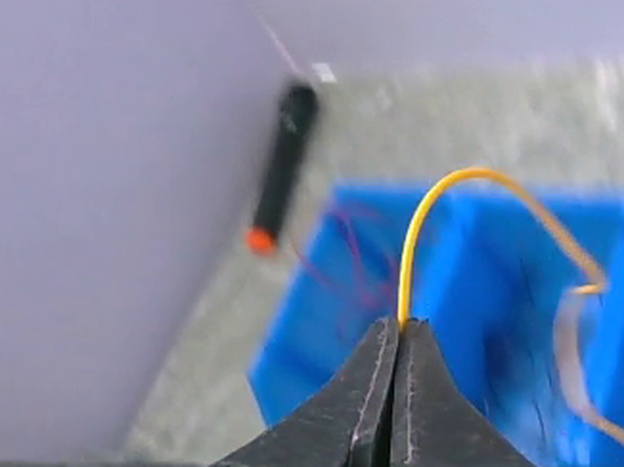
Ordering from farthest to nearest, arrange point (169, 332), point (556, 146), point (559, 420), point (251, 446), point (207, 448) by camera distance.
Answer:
point (169, 332)
point (207, 448)
point (556, 146)
point (559, 420)
point (251, 446)

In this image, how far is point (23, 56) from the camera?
2.677 feet

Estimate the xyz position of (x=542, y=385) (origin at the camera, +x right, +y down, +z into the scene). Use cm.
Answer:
(19.0, 12.6, 60.0)

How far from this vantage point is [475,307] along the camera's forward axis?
63.0 centimetres

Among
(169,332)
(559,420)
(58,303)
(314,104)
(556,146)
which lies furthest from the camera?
(314,104)

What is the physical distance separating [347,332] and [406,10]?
386 mm

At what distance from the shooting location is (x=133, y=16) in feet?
2.964

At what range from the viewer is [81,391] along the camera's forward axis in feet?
2.886

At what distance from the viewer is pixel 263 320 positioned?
0.836m

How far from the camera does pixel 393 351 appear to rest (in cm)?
12.2

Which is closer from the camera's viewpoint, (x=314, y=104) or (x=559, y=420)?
(x=559, y=420)

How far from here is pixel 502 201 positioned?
0.601 meters

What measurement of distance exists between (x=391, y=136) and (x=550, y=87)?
19.2 cm

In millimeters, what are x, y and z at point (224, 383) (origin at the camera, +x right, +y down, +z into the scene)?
(-90, 160, 820)

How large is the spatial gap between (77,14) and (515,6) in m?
0.470

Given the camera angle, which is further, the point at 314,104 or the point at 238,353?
the point at 314,104

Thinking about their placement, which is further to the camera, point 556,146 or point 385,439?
point 556,146

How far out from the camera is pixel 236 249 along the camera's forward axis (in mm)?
924

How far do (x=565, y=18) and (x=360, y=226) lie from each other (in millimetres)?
308

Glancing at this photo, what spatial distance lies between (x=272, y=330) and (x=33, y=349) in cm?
30.9

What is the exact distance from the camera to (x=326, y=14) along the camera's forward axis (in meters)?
0.949

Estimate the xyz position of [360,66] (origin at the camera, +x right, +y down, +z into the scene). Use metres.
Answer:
(0.064, -0.215, 0.973)

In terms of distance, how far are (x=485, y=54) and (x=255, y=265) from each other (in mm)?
362
